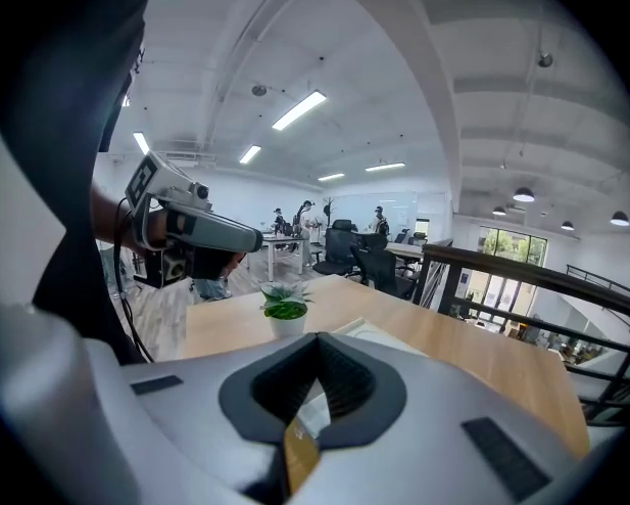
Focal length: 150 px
Depth to the spot at (320, 124), please.

About 3.30 m.

Camera-to-spot at (405, 135) range?

About 3.28 m.

Which has the larger distance to the camera, the spot at (309, 316) or the spot at (285, 239)?

The spot at (285, 239).

Which lies at the greater depth: the spot at (382, 155) or the spot at (332, 261)?

The spot at (382, 155).

